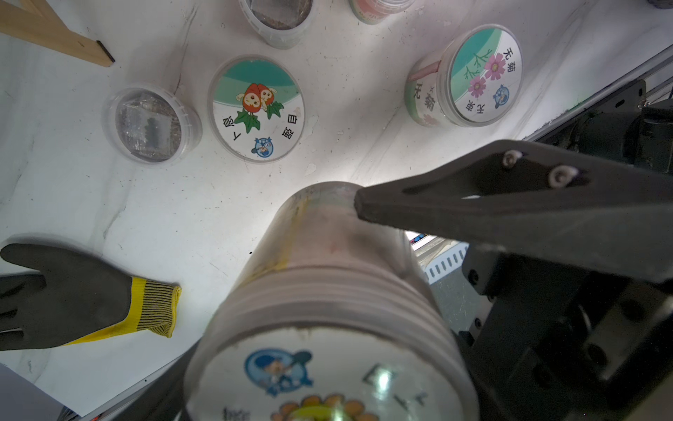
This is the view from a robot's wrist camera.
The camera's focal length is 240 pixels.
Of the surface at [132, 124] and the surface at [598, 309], the surface at [132, 124] is lower.
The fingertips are 9.2 inches off the table.
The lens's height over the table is 12.2 inches.
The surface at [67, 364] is 0.0 inches above the table.
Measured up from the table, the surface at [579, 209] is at 10.4 inches.
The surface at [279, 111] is 3.4 inches above the table.
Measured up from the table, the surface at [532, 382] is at 10.0 inches.
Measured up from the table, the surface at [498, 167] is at 8.7 inches.
